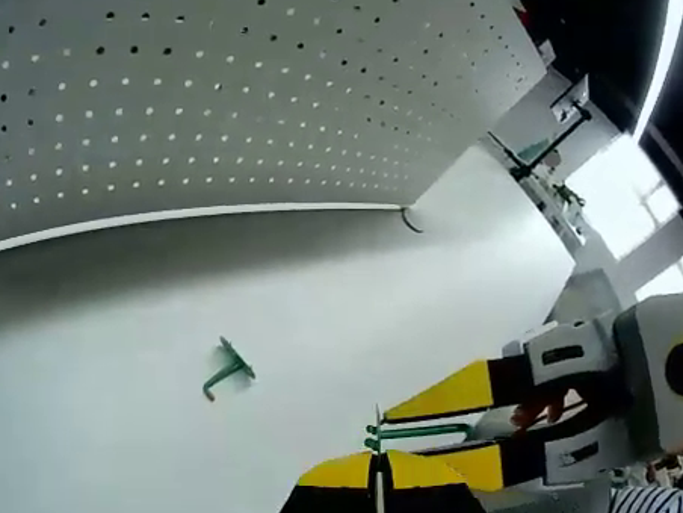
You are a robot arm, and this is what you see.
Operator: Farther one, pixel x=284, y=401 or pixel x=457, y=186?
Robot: Pixel x=457, y=186
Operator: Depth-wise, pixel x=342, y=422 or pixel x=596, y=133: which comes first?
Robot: Pixel x=342, y=422
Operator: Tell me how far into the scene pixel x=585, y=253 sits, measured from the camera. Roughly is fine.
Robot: About 3.90m
